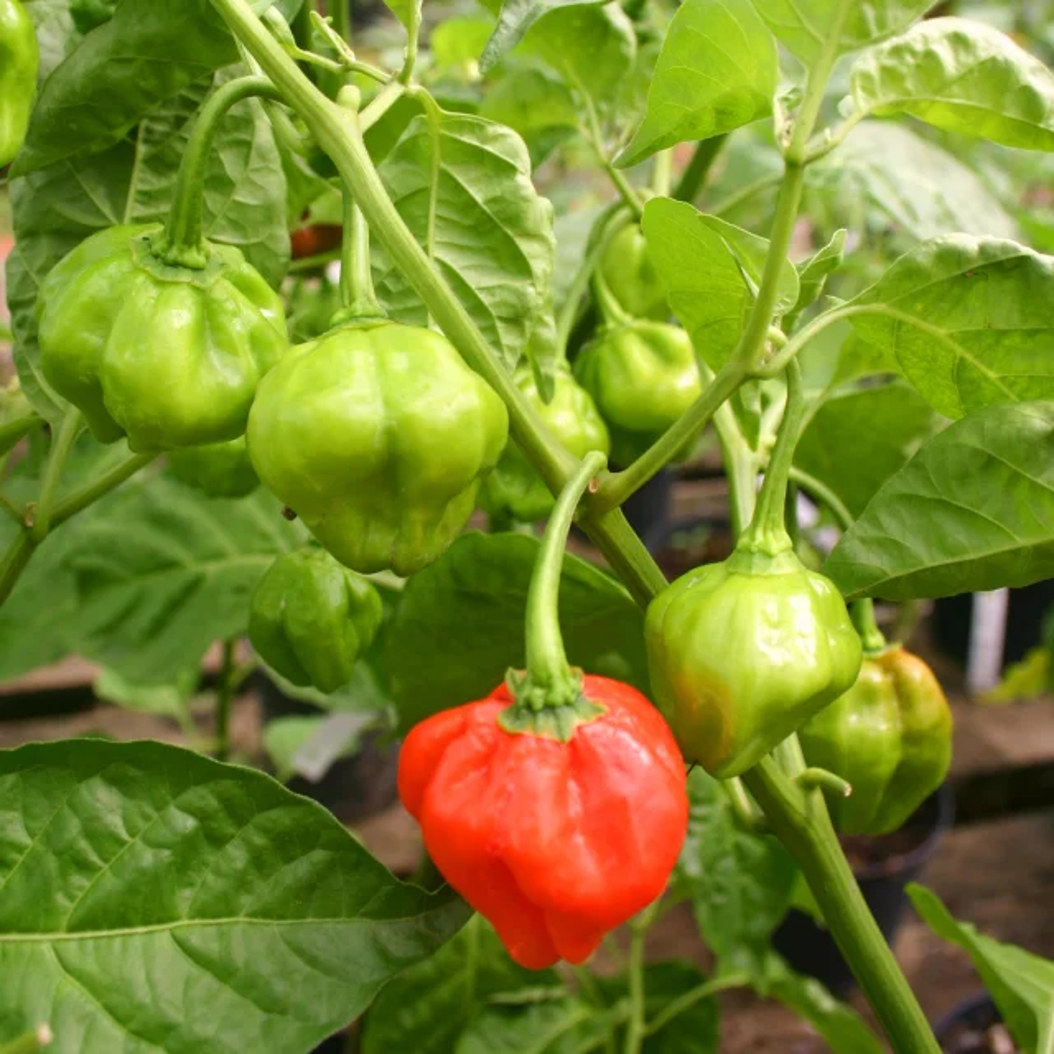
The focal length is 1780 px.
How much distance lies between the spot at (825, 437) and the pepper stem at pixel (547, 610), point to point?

176 millimeters

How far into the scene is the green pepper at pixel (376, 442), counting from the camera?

282 millimeters

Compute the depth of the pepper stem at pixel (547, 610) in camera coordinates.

289 millimeters

